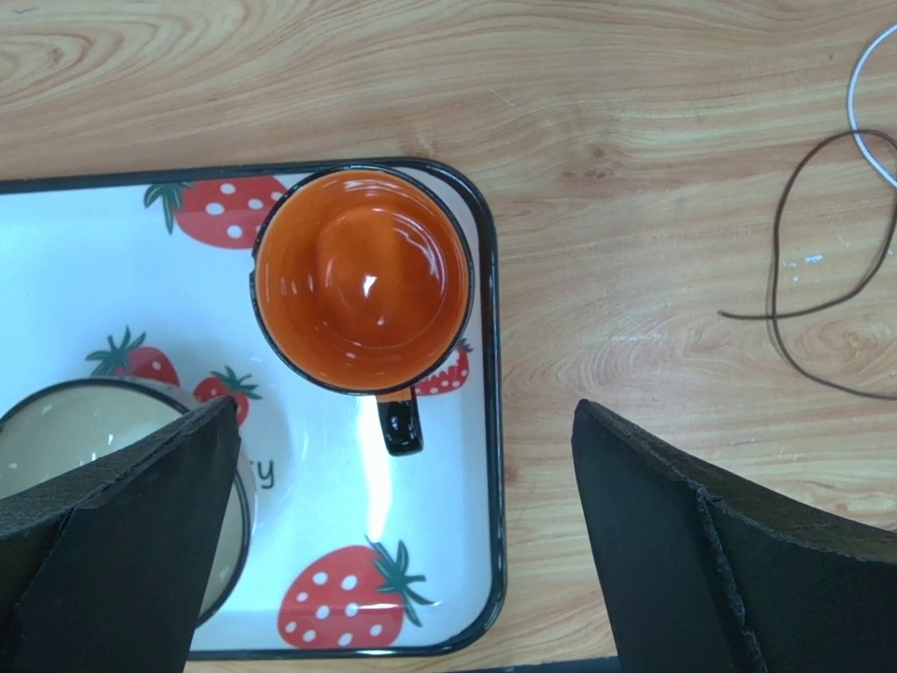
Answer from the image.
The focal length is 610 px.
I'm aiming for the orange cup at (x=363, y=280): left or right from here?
left
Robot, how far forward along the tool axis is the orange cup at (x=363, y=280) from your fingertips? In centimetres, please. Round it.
14
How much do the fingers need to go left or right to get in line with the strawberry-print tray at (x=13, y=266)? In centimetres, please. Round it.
22 to the left
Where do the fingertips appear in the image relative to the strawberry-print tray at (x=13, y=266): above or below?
below
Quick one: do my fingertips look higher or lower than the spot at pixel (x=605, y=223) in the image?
lower
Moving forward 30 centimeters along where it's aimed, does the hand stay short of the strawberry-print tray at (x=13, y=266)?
nope
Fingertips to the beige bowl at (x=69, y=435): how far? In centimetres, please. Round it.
21
